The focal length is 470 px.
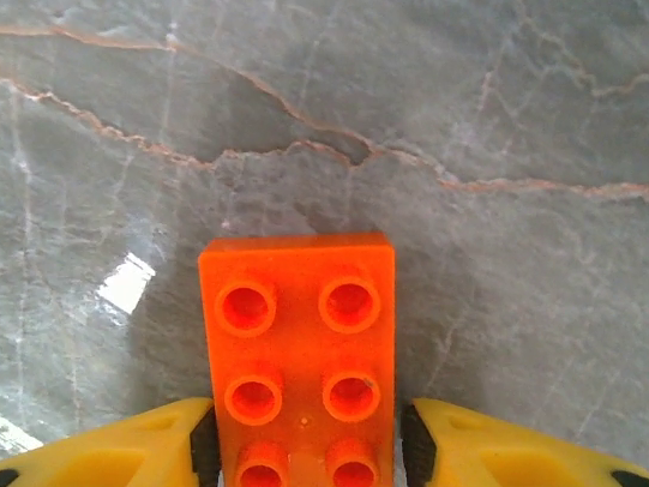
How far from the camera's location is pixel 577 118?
80 millimetres

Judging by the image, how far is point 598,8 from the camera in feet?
0.247

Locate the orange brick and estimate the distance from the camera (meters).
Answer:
[296,343], 0.078 meters

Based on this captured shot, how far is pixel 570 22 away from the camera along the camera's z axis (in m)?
0.076

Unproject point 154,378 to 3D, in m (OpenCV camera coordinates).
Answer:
(-0.033, 0.026, 0.090)

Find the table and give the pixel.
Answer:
[498,103]

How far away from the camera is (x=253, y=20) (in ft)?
0.244

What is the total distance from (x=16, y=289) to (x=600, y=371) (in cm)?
11.2

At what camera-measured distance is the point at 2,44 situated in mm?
74

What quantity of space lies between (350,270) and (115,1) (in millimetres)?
57

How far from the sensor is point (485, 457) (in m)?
0.069

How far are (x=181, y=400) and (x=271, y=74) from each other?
0.060m

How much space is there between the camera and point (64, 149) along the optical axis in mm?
79

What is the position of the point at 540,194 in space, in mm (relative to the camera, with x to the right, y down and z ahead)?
(38, -9, 83)

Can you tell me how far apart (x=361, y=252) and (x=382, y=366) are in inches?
0.80

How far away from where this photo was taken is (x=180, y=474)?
0.230 feet
